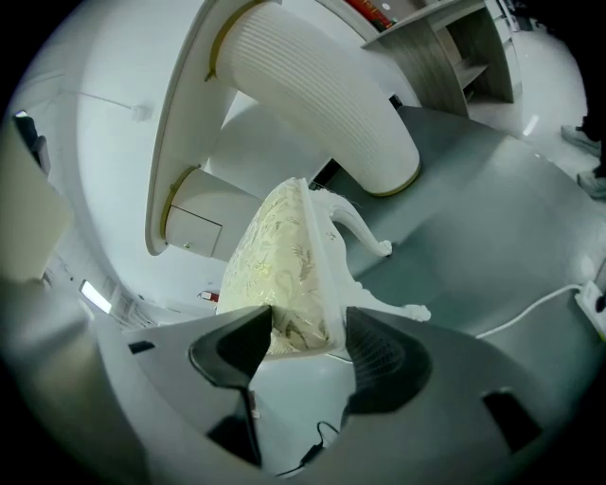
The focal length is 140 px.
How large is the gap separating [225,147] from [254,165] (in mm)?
206

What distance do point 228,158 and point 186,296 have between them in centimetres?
214.4

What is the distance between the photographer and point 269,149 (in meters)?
0.773

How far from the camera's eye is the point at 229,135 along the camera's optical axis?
0.662 metres

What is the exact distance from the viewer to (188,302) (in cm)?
187.1

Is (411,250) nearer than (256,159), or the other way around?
(411,250)

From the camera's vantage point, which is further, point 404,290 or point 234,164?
point 234,164

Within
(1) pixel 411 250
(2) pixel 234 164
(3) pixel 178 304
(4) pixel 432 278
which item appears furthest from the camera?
(3) pixel 178 304

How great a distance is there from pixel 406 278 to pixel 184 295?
261.8cm

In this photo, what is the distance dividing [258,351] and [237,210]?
2.083ft

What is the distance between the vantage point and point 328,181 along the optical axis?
96.8 cm

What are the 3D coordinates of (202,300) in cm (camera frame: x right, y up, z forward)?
(-163.1, -95.9, 187.0)

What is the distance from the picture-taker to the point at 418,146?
18.05 inches

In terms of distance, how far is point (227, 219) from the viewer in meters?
0.589

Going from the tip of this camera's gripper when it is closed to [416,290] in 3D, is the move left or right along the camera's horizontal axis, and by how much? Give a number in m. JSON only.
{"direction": "right", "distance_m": 0.280}

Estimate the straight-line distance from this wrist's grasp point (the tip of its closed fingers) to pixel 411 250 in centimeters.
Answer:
38.3

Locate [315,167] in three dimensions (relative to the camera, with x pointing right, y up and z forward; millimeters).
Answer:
(69, 493, 904)

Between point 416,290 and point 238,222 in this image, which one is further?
point 238,222

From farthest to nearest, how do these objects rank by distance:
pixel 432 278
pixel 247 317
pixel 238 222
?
pixel 238 222 > pixel 432 278 > pixel 247 317

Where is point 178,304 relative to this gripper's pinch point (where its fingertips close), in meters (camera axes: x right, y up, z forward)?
(-2.232, -1.085, 1.794)

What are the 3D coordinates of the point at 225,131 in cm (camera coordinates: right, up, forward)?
(-45.5, 62.2, 63.7)

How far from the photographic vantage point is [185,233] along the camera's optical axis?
53.6 centimetres

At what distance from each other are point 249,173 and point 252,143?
19.3 centimetres

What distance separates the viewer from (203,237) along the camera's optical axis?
57.8 centimetres

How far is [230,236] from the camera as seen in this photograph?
625mm

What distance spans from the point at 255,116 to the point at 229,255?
0.778 metres

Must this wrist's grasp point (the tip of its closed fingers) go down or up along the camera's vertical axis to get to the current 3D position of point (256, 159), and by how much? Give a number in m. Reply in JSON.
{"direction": "up", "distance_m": 0.557}
